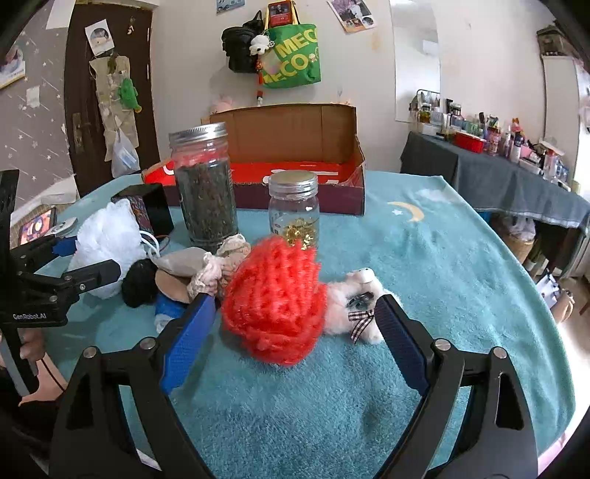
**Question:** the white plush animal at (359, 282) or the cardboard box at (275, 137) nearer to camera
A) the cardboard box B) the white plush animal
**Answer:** B

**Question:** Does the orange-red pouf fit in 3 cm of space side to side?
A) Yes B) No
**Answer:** B

